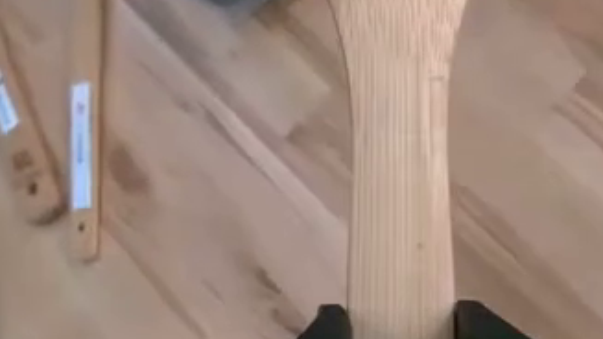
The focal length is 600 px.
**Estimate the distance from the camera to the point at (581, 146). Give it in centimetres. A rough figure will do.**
26 centimetres

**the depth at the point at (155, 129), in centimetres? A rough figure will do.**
34 centimetres

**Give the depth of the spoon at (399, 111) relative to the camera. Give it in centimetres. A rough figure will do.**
11 centimetres

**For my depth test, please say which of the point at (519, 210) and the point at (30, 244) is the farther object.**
the point at (30, 244)

